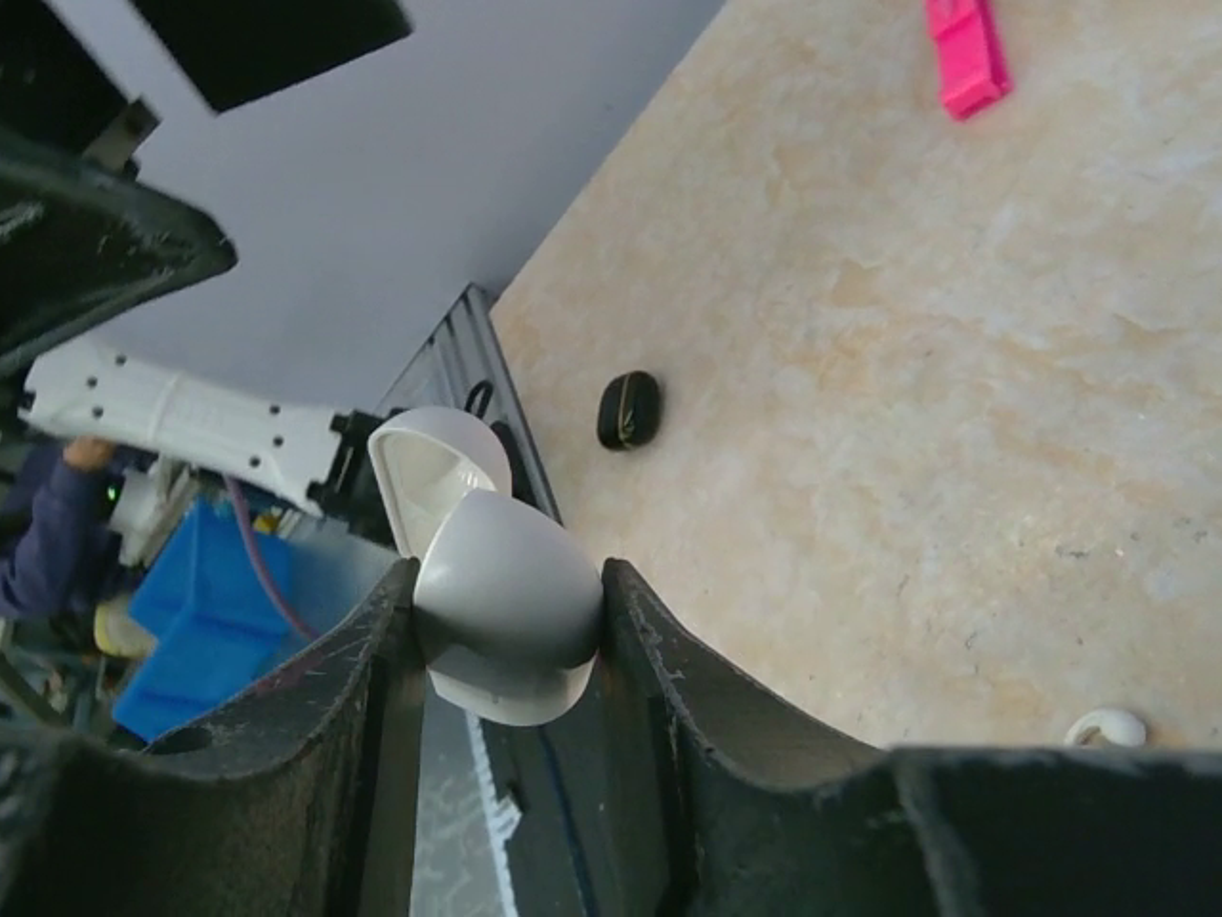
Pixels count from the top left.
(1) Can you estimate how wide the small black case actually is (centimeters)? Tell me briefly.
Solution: Probably around 4.0 cm.
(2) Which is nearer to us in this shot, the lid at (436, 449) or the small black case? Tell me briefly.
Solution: The lid is closest.
